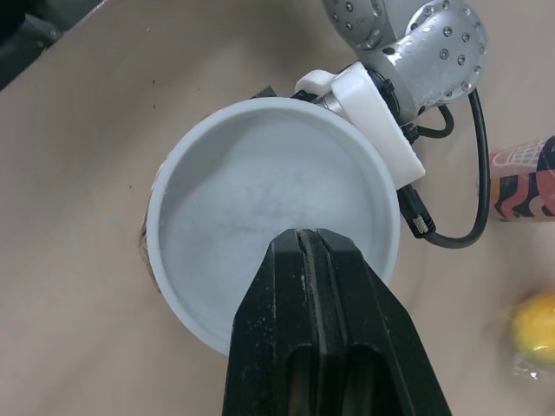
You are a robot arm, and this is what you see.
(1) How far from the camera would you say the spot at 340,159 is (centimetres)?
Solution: 10.4 centimetres
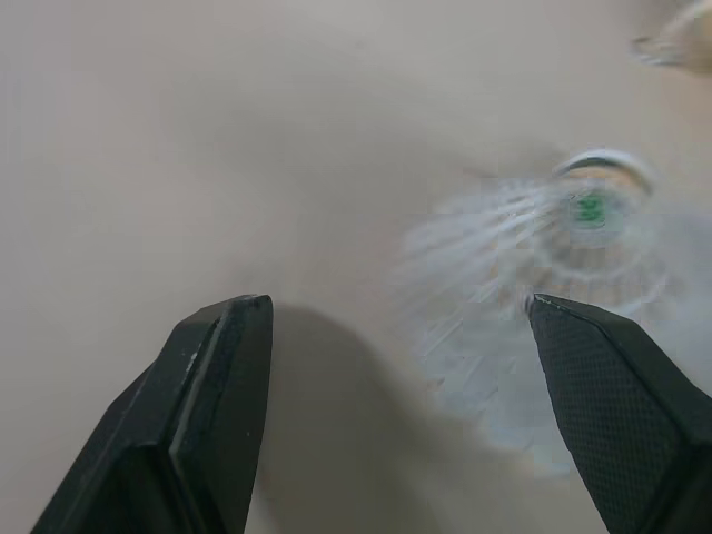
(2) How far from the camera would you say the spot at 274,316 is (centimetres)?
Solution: 10.7 centimetres
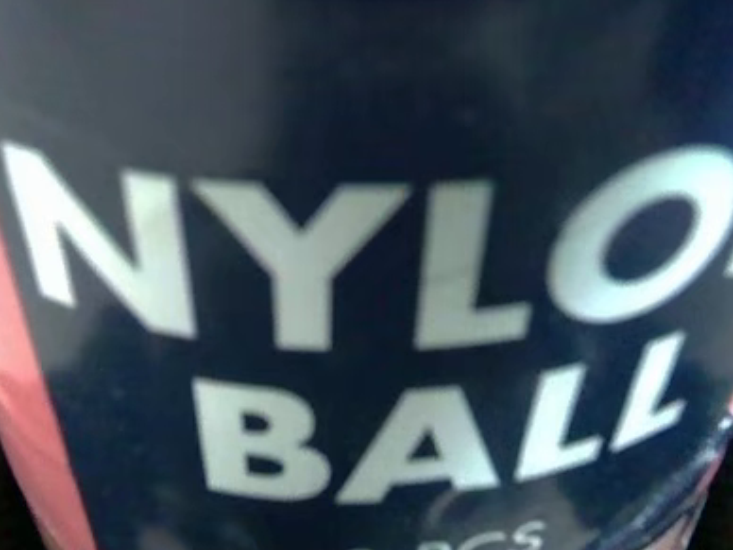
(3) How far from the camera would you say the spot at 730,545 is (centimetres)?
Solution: 6.7 centimetres
